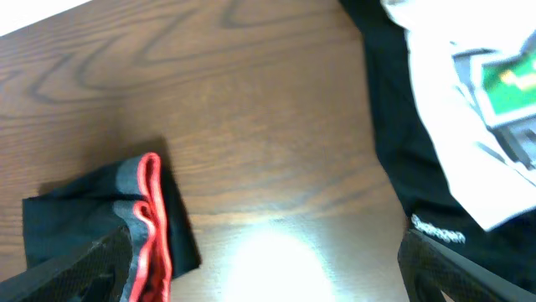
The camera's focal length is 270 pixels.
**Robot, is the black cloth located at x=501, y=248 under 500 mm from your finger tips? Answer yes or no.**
Yes.

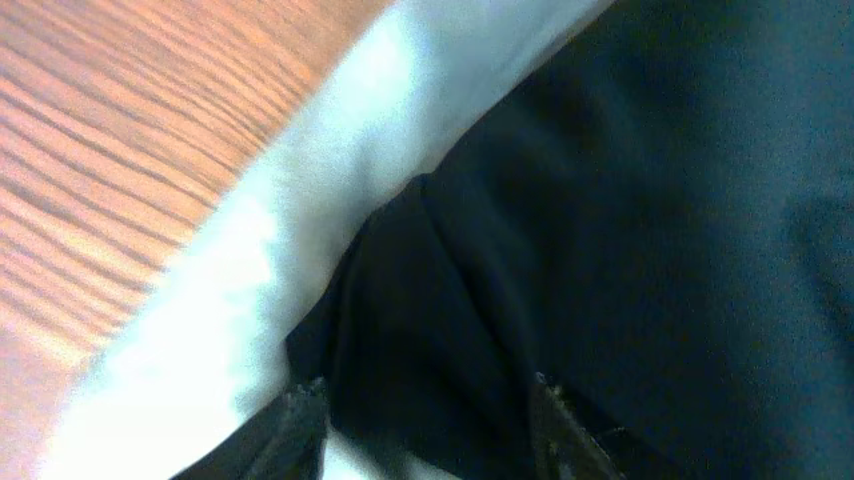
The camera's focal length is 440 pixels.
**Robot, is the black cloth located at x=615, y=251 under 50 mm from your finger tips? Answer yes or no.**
No.

